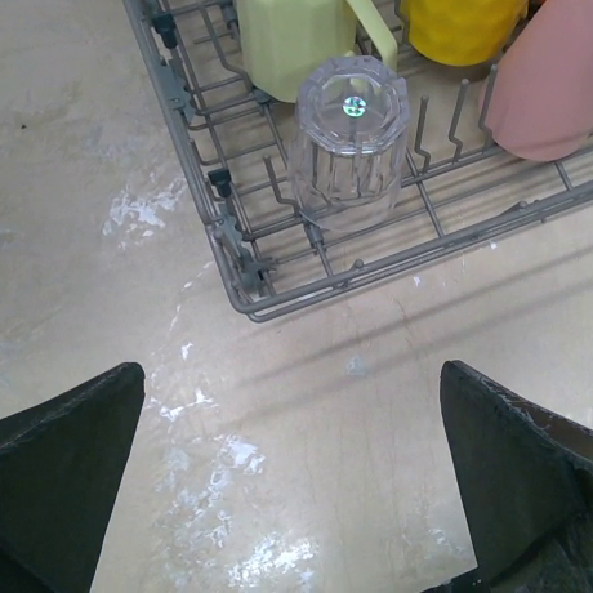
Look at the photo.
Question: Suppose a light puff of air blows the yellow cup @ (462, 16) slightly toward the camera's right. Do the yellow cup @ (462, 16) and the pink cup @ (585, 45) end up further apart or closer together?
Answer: closer together

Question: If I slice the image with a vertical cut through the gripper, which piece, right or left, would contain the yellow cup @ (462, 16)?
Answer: right

